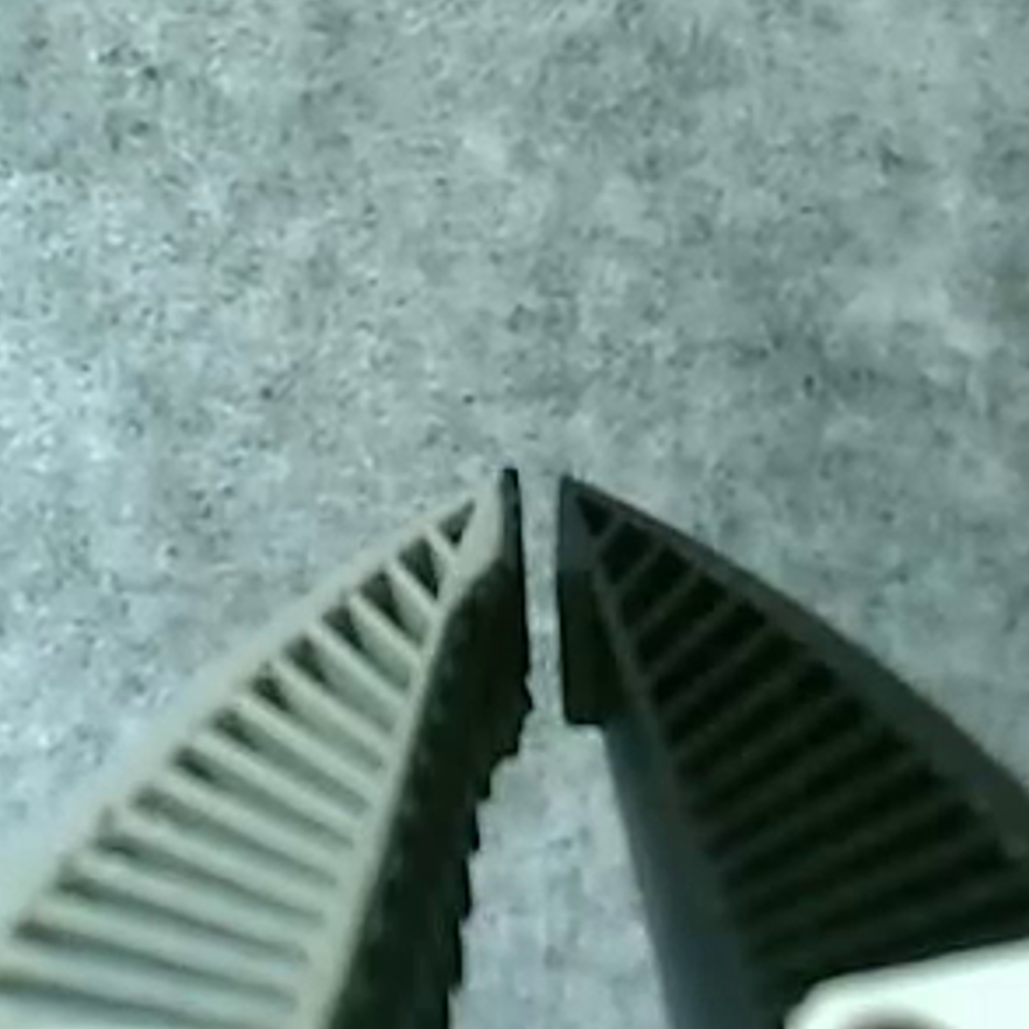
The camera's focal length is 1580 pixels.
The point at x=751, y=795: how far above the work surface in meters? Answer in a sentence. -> Its height is 0.062 m.
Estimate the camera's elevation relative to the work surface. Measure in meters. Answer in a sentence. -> It's 0.159 m up.
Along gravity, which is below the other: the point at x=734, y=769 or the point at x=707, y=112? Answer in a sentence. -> The point at x=707, y=112 is lower.
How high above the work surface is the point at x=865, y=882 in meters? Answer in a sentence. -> It's 0.068 m up.
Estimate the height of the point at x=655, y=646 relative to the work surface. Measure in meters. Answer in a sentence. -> It's 0.048 m up.
